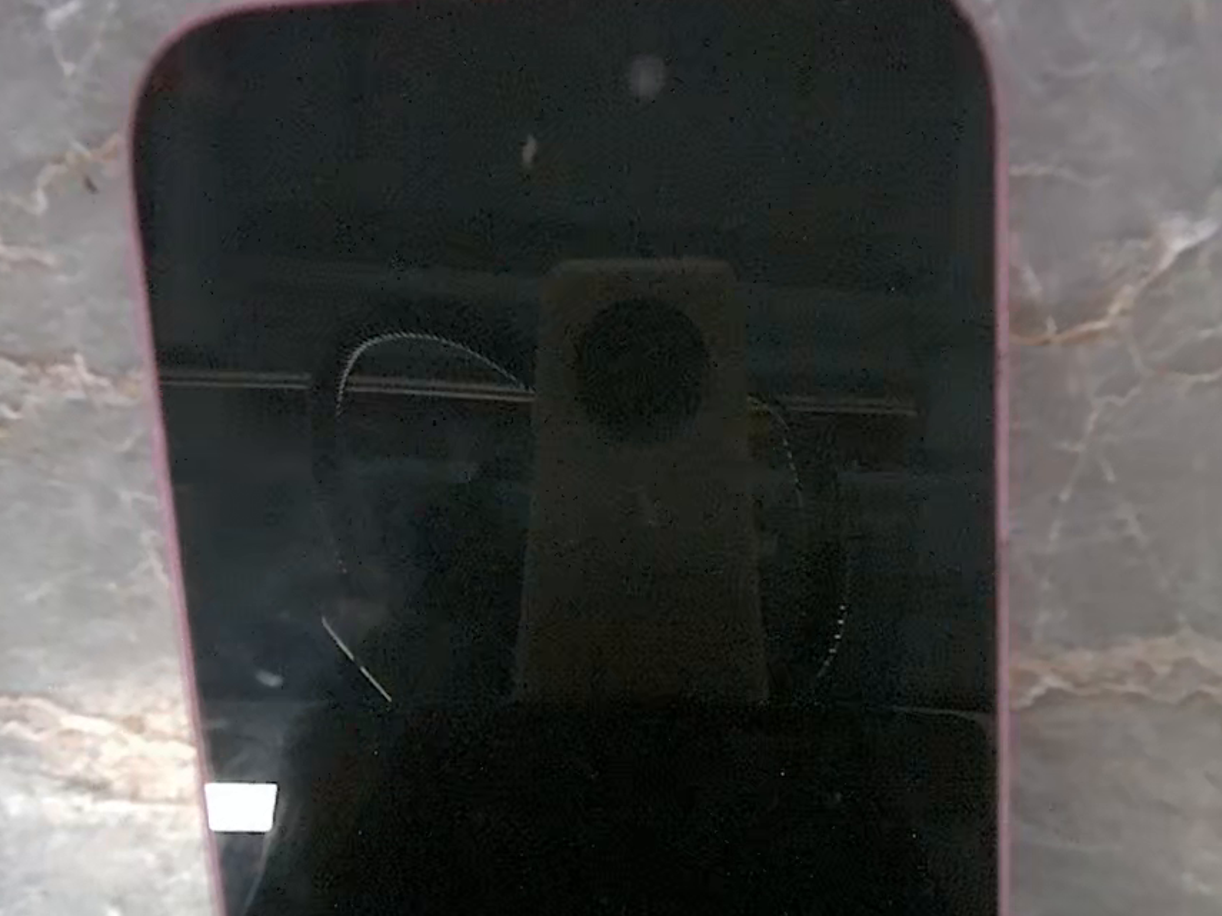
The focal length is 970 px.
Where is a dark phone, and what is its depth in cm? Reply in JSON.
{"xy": [572, 245], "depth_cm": 8.1}
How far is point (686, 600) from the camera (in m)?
0.08
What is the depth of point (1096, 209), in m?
0.09
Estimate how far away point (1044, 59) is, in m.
0.09
